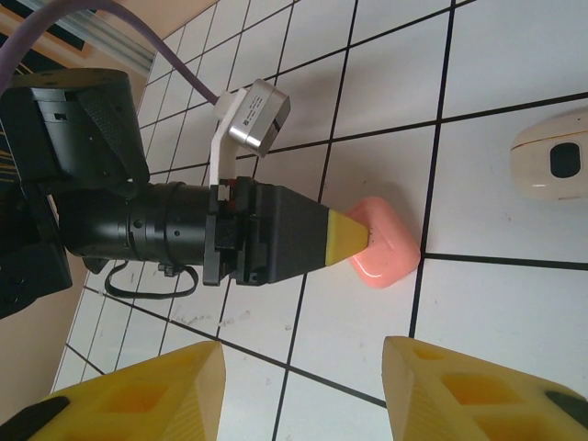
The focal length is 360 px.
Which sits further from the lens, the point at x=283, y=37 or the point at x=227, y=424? the point at x=283, y=37
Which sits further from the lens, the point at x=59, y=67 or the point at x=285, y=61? the point at x=59, y=67
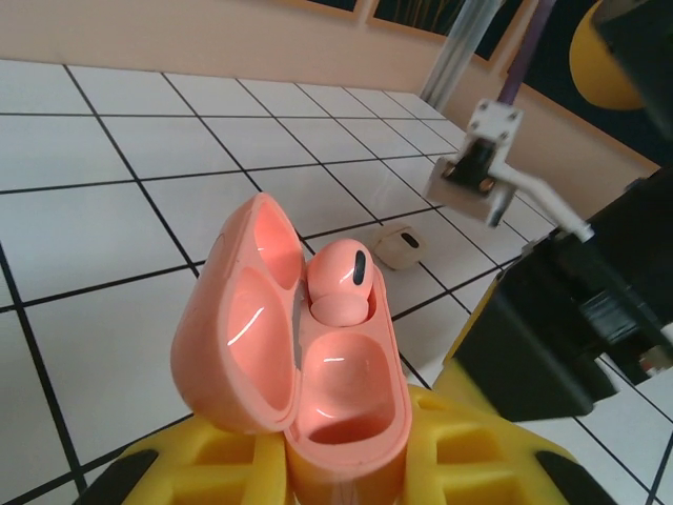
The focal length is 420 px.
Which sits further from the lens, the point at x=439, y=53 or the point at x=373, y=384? the point at x=439, y=53
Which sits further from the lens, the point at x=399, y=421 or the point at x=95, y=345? the point at x=95, y=345
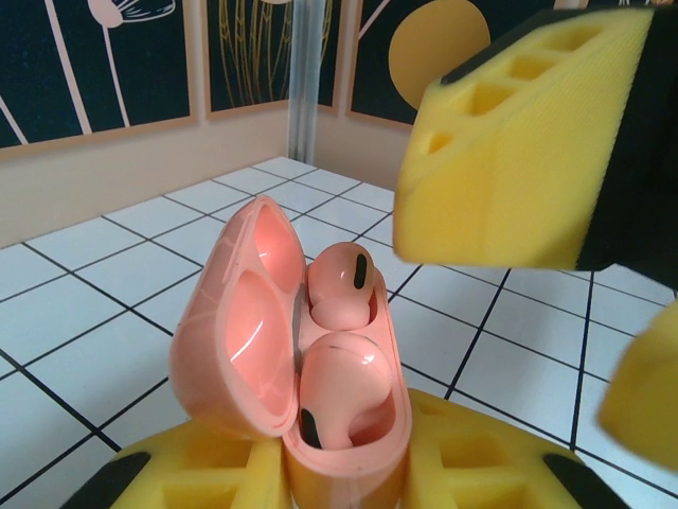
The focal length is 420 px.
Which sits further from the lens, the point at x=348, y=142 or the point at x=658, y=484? the point at x=348, y=142
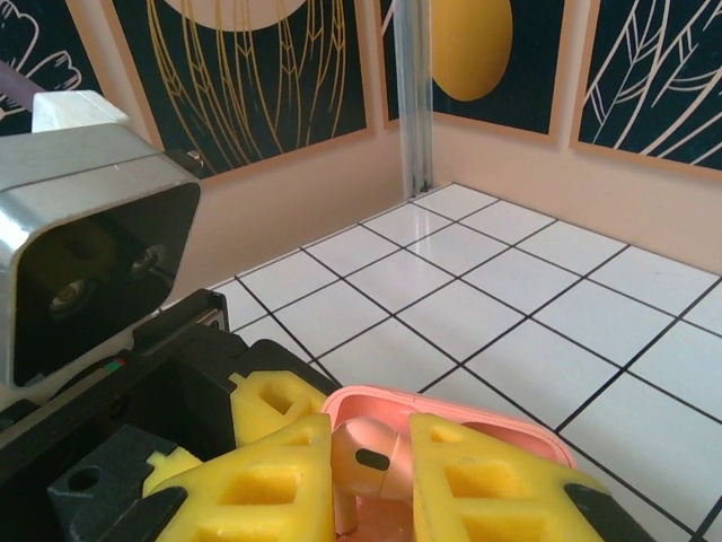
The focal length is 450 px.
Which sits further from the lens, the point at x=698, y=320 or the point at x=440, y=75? the point at x=440, y=75
